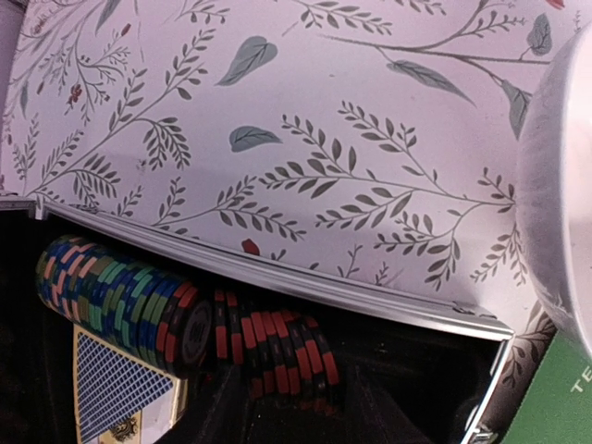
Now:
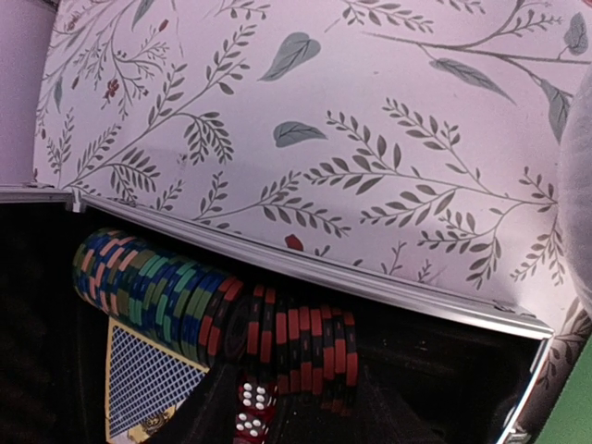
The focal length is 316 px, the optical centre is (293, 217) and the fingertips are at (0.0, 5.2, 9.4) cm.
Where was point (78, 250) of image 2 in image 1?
[40, 257]
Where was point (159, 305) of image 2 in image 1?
[117, 311]
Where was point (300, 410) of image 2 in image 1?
[263, 413]
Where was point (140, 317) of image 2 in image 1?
[100, 323]
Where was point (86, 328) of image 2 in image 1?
[51, 336]
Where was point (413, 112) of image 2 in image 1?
[369, 114]
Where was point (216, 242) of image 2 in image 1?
[176, 250]
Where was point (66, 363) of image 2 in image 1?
[34, 370]
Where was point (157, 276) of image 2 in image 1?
[115, 282]
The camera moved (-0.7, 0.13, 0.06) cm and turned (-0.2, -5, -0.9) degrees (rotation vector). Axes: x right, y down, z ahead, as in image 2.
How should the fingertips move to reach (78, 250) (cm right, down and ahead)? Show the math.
Match in image 1: (40, 257)
Lens distortion: too large to triangulate
Estimated depth ≈ 11.6 cm
Right of the camera ≈ -9.4 cm
Down from the camera ≈ 1.4 cm
Offset = (right, down, depth) - fingertips = (-9.4, 1.4, 11.6) - (0.0, 5.2, 9.4) = (-9.4, -3.8, 2.2) cm
Between the fingers? no
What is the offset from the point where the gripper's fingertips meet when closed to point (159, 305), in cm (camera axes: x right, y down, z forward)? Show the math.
Match in image 1: (117, 311)
Lens distortion: too large to triangulate
Estimated depth ≈ 10.3 cm
Right of the camera ≈ -4.8 cm
Down from the camera ≈ 3.1 cm
Offset = (right, down, depth) - fingertips = (-4.8, 3.1, 10.3) - (0.0, 5.2, 9.4) = (-4.8, -2.1, 0.9) cm
Between the fingers? no
